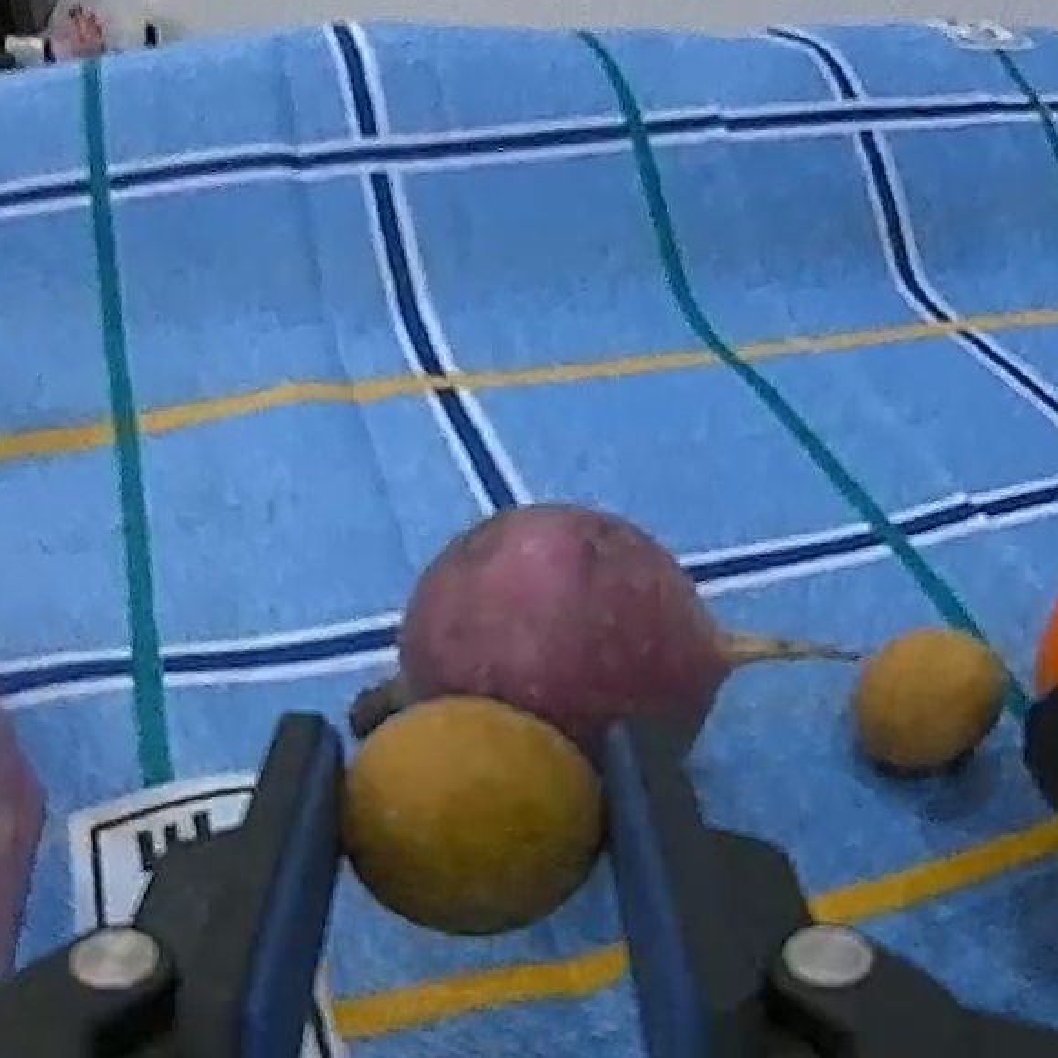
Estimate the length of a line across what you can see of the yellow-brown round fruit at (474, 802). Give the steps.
Actual span ≈ 2.5 cm
Endpoints: (466, 934), (482, 698)
Span in pixels = √((482 - 466)² + (934 - 698)²) = 237 px
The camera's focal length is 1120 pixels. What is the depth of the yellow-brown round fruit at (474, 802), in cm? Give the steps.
Distance from the camera = focal length × actual span / span in pixels = 1120 × 2.5 / 237 = 11.8 cm
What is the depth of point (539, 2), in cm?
131.2
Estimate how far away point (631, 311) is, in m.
0.306
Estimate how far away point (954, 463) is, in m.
0.253
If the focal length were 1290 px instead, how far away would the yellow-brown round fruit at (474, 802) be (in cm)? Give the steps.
Distance from the camera = focal length × actual span / span in pixels = 1290 × 2.5 / 237 = 13.6 cm
